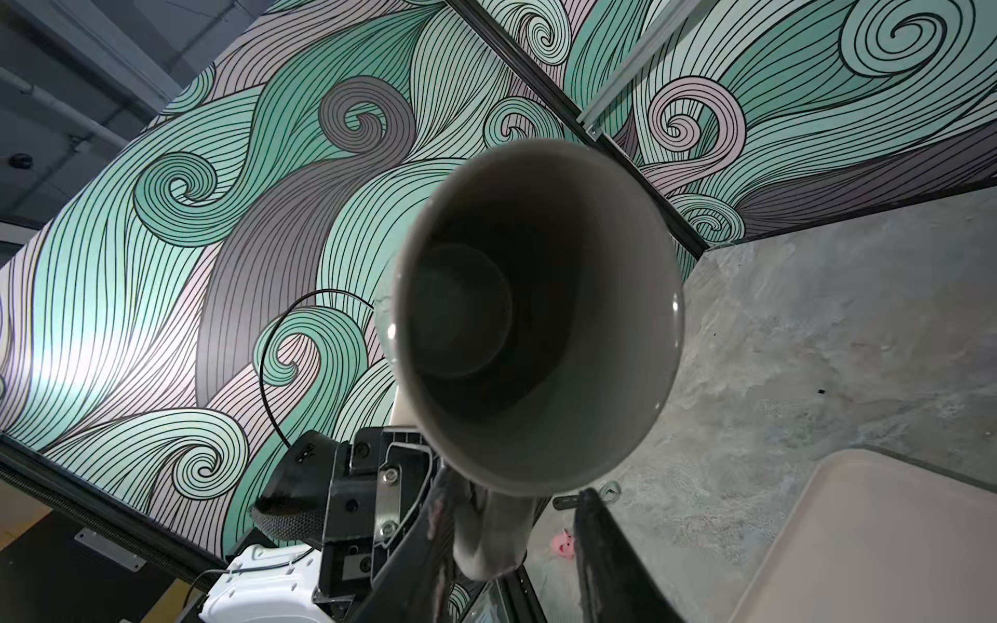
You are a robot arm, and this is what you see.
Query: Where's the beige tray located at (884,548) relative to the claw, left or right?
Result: right
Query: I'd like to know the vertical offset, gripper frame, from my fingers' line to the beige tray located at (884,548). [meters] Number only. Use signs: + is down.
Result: 0.200
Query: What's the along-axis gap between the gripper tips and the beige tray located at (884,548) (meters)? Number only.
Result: 0.111
